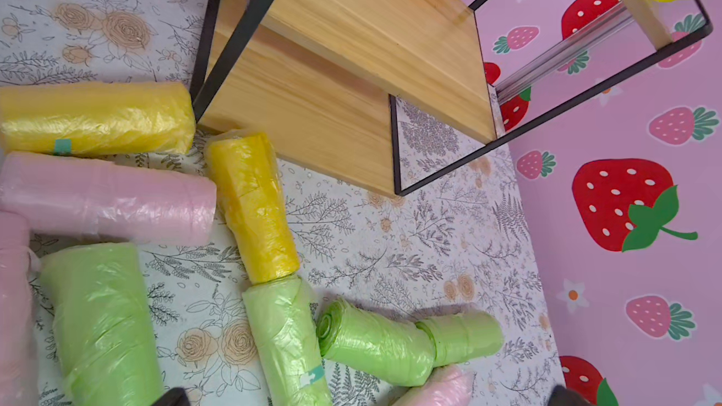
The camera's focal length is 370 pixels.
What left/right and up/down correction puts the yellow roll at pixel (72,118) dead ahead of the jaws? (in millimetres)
232 mm left; 8 mm up

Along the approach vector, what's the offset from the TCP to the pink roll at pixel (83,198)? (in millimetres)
176 mm

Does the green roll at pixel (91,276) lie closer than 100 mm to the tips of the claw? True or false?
False

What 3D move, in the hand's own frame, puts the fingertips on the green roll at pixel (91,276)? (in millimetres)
200 mm left; 78 mm down; 143 mm forward

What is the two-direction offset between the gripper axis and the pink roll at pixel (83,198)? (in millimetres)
214 mm left; 37 mm down

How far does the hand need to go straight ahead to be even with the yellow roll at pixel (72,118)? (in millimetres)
213 mm

